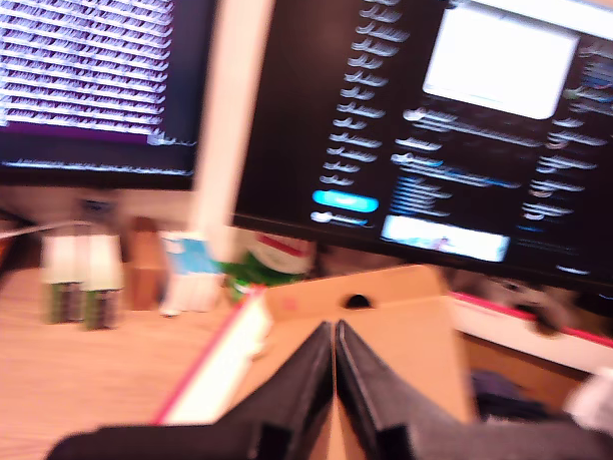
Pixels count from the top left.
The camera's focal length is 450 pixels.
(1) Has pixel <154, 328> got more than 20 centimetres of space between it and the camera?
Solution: yes
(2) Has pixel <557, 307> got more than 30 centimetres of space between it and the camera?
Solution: yes
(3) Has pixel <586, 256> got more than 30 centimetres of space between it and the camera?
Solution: yes
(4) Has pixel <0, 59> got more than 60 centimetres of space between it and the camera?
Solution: no
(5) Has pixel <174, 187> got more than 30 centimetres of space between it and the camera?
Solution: yes
